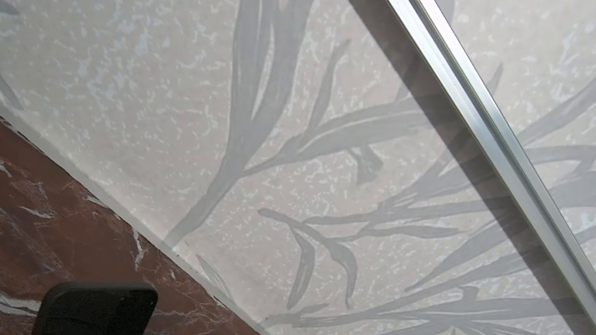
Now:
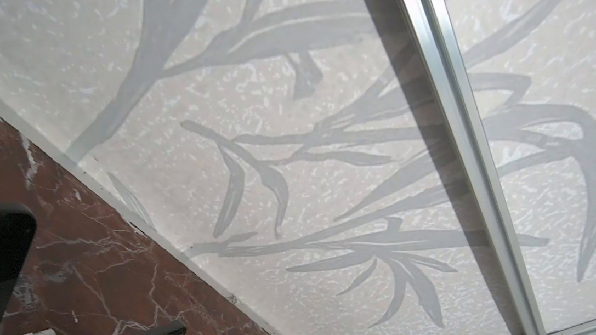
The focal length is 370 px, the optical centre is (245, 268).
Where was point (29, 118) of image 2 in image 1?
[138, 215]
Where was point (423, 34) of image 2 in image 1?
[473, 121]
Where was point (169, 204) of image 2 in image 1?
[247, 279]
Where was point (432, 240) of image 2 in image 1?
[516, 309]
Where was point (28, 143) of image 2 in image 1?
[137, 235]
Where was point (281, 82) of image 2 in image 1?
[344, 171]
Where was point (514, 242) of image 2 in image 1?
out of view
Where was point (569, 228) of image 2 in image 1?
out of view
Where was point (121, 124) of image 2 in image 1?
[209, 214]
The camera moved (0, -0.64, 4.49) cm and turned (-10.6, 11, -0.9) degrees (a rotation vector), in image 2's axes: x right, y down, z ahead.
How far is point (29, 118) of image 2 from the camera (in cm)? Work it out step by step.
Match in image 1: (138, 215)
Lens distortion: small, but non-square pixels can throw off triangulation
Depth ≈ 43.0 cm
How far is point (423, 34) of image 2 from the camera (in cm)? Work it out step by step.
Match in image 1: (473, 121)
Lens distortion: small, but non-square pixels can throw off triangulation
Depth ≈ 34.4 cm
